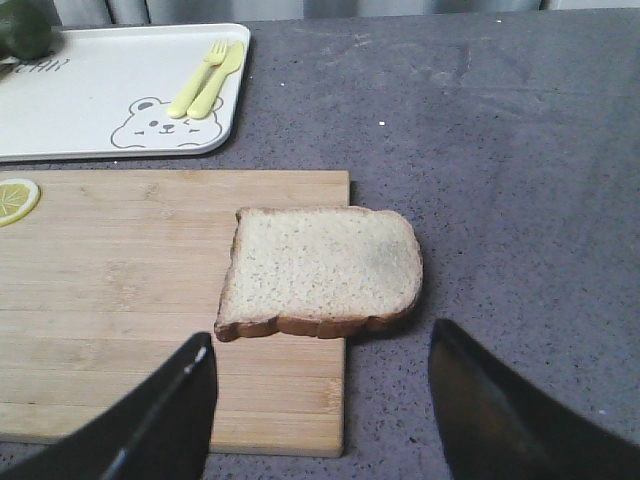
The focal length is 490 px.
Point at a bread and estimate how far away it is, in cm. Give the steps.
Location: (325, 272)
Endpoints: (227, 274), (422, 271)
Span in the image = sqrt((422 - 227)^2 + (274 - 271)^2) = 195 px
Actual span ≈ 13.5 cm
Depth = focal length * actual span / span in the image = 490 * 13.5 / 195 = 33.9 cm
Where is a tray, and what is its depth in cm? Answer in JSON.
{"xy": [90, 100], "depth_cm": 56.0}
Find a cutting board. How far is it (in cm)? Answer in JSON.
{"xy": [114, 265], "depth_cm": 37.5}
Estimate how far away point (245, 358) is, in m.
0.319
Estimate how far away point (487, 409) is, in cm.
8.5
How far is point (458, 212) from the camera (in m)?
0.417
